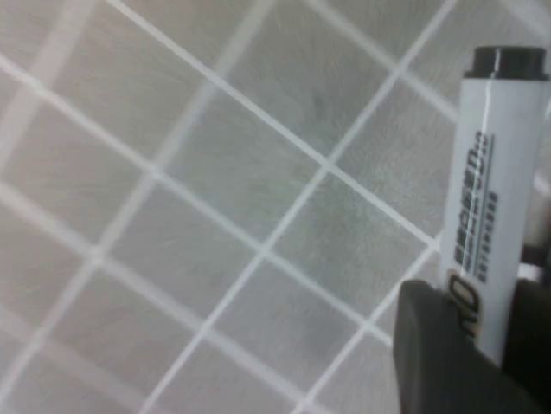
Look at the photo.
Query: Pixel (220, 232) is how far from the camera? (in m)
Result: 0.20
Query: From the camera, how far is pixel (262, 335)? (in m)
Result: 0.21
Query: how far apart pixel (426, 190) and pixel (262, 335)
(in m)
Result: 0.09
Query: What's the depth to pixel (339, 184)? (in m)
Result: 0.20
